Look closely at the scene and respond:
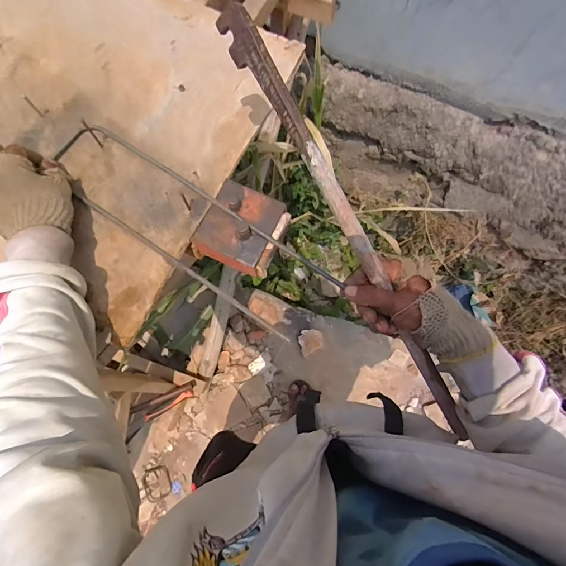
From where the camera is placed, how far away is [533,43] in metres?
0.98

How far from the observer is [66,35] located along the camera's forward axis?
56.4 centimetres

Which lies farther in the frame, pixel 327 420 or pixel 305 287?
pixel 305 287

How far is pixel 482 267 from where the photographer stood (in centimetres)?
185.9

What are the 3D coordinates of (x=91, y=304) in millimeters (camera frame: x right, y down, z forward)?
(-234, 27, 456)

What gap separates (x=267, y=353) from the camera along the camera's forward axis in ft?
4.68

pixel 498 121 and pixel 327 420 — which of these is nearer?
pixel 327 420

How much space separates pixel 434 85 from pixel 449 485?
131.0cm

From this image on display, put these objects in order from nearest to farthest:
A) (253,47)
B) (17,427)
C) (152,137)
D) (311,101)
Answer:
(17,427), (253,47), (152,137), (311,101)

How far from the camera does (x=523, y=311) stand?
180.8 cm

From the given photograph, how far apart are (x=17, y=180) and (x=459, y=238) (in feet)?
5.21

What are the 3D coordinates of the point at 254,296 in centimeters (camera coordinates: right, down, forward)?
(-11.4, 5.4, 148.3)

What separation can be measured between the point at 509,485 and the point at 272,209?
385 mm

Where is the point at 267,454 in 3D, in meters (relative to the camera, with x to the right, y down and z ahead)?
(-0.019, 0.215, 0.464)

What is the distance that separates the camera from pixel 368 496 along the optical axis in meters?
0.28

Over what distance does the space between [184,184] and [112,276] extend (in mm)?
153

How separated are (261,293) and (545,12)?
1.19m

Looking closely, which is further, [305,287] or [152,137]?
[305,287]

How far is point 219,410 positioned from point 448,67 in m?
1.39

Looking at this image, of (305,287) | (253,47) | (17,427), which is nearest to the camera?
(17,427)

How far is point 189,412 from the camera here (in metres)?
1.38

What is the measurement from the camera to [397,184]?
1575 mm

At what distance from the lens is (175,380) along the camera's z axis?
1.30m
